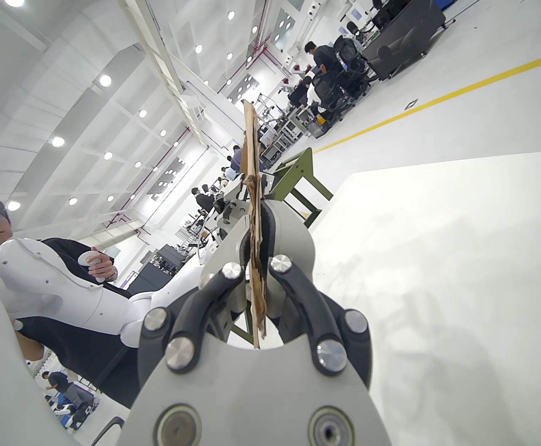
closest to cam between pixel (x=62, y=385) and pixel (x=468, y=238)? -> pixel (x=468, y=238)
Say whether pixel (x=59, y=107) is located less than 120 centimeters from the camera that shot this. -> Nope
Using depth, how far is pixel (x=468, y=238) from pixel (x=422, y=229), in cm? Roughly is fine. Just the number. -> 8
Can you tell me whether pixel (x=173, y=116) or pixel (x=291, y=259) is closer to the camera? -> pixel (x=291, y=259)
